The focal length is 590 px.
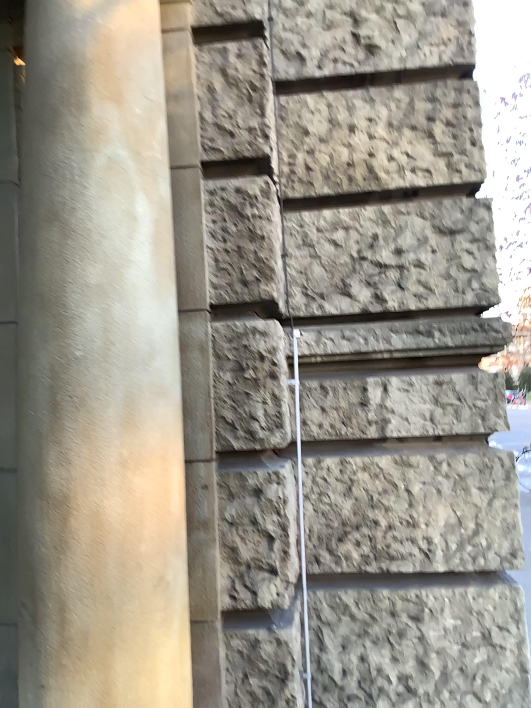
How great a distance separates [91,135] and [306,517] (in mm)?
1584

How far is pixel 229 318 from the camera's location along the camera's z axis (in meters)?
2.02

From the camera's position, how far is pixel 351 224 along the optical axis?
7.97 ft

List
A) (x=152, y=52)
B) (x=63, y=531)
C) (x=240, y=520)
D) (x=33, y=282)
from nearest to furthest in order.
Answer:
(x=63, y=531) < (x=33, y=282) < (x=152, y=52) < (x=240, y=520)

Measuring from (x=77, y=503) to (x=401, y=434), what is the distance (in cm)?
139

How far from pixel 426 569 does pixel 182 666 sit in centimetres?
116

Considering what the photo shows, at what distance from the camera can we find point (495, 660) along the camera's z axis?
219 cm

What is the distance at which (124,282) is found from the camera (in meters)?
1.43

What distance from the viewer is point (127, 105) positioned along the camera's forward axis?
150 cm

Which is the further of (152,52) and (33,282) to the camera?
(152,52)

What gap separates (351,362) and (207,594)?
1.06 metres

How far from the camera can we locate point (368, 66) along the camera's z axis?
2.48 m

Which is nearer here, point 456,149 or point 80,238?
point 80,238

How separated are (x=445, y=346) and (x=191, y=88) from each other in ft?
4.42

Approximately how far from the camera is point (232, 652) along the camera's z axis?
6.21ft

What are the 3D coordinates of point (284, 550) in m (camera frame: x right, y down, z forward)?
(0.07, 0.67, 1.93)

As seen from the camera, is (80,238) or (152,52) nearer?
(80,238)

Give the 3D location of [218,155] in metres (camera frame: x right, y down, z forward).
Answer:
(-0.16, -0.68, 2.09)

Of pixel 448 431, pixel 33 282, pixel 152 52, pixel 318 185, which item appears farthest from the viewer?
pixel 318 185

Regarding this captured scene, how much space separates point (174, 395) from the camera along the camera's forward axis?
1484 millimetres

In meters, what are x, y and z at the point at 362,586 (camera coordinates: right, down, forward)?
(0.38, 0.94, 2.29)

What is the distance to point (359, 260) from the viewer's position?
94.9 inches

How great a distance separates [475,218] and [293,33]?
1.11 m
